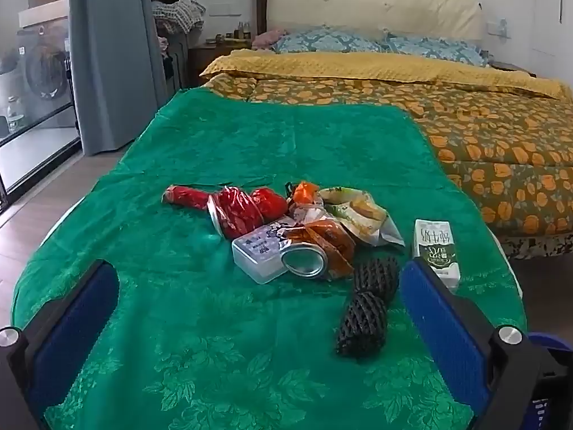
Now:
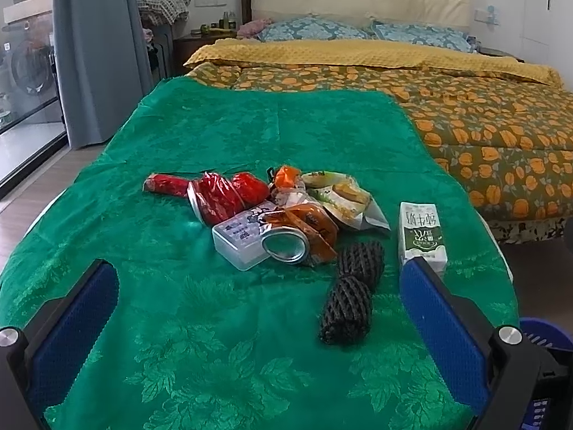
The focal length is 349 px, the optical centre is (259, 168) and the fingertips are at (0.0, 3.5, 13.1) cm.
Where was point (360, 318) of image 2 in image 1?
[375, 332]
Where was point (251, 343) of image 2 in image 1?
[269, 354]
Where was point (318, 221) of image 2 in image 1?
[336, 237]
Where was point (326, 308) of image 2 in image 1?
[343, 322]
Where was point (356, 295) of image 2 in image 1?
[372, 310]
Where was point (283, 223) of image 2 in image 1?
[303, 239]
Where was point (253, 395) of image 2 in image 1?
[270, 405]
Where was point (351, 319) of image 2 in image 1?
[367, 333]
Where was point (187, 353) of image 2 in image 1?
[206, 363]
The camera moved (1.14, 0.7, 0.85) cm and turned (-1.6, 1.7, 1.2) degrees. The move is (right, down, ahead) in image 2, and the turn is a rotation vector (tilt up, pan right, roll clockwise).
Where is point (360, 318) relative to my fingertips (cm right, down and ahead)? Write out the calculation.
Same point in image 1: (375, 332)
Lens distortion: too large to triangulate
Depth ≈ 27.5 cm
Right of the camera ≈ 8.8 cm
Down from the camera ≈ 13.0 cm
Offset = (right, down, depth) − fingertips = (8.8, 13.0, 27.5) − (0.0, 3.5, 13.1) = (8.8, 9.5, 14.4) cm
Would the fingertips close on that exact spot? no
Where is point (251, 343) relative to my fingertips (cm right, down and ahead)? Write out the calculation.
Same point in image 1: (269, 354)
Lens distortion: too large to triangulate
Depth ≈ 29.2 cm
Right of the camera ≈ -0.8 cm
Down from the camera ≈ 16.0 cm
Offset = (right, down, depth) − fingertips = (-0.8, 16.0, 29.2) − (0.0, 3.5, 13.1) = (-0.8, 12.5, 16.1) cm
Would the fingertips close on that exact spot? no
